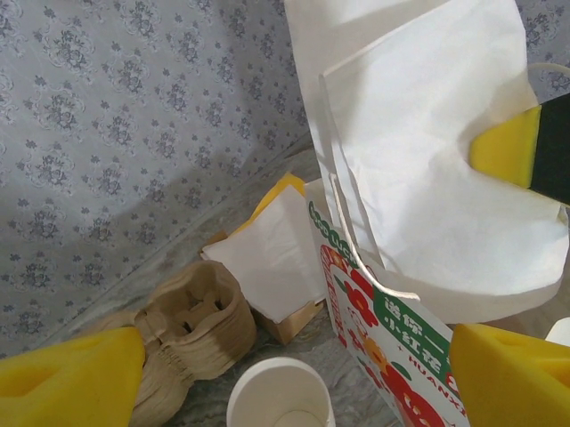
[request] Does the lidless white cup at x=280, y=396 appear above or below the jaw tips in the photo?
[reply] The lidless white cup at x=280, y=396 appears below the jaw tips in the photo.
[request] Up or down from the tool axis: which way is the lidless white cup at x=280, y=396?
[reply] You'd move down.
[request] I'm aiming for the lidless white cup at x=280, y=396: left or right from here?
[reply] The answer is left.
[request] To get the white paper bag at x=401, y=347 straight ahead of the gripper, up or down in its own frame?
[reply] Go down.
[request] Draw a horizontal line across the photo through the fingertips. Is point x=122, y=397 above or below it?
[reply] In the photo, point x=122, y=397 is below the fingertips.
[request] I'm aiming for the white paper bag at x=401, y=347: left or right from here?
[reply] The answer is right.
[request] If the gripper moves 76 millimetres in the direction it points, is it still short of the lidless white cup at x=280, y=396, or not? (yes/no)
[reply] Yes
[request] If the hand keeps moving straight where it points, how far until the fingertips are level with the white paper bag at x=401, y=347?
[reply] Something like 13.4 centimetres.
